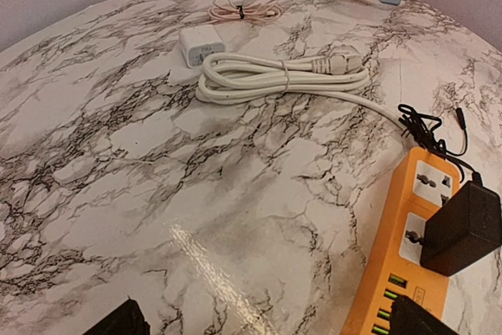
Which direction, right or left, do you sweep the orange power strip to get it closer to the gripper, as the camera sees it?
Left.
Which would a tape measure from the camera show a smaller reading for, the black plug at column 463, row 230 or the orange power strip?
The black plug.
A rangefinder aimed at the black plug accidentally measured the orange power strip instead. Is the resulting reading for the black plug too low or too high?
Too high.
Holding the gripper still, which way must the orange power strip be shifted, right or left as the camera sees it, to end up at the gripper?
Left.
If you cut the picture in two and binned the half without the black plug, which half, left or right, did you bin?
Left.
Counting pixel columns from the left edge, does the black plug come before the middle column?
No.
